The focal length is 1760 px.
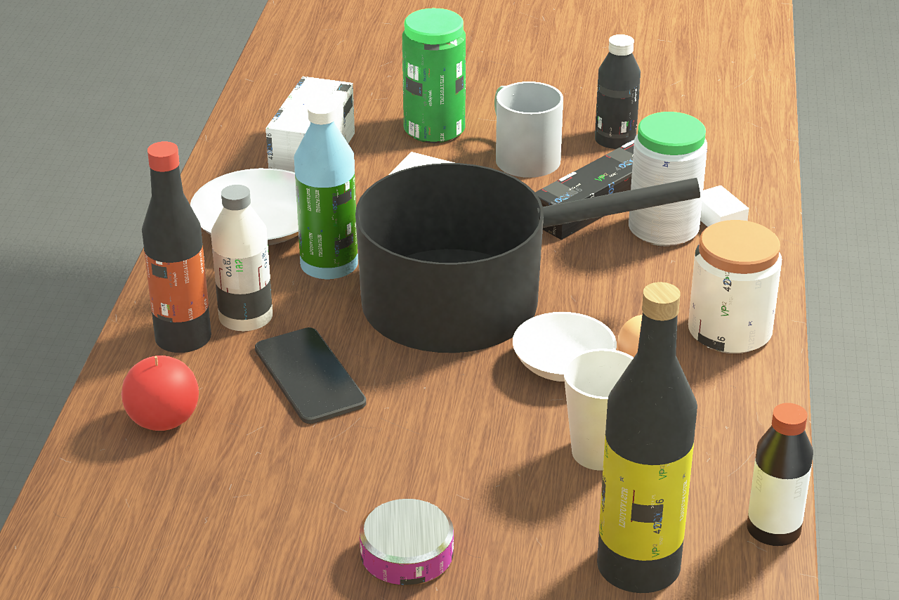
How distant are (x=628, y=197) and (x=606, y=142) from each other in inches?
13.61

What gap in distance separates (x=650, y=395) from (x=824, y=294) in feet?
6.312

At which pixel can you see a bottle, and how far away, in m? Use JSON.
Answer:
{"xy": [647, 456], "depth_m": 1.479}

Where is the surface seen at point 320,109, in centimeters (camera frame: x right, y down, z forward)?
(-13.7, -20.3, 187.6)

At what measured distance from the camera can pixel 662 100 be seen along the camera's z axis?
7.560 ft

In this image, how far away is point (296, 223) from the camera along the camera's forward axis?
2.056 m

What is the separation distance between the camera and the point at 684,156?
1.954 m

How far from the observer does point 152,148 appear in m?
1.751

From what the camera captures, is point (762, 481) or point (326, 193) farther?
point (326, 193)

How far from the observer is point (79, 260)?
11.140 feet

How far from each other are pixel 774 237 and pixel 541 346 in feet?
0.875

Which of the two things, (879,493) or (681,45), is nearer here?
(681,45)

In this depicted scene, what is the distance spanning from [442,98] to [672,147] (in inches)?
13.80

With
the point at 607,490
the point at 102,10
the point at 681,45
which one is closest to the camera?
the point at 607,490

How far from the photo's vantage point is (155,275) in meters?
1.808

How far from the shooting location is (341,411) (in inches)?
69.73

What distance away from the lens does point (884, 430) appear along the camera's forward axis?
9.768ft

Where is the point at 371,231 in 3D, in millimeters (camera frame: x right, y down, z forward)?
(-86, -75, 1936)
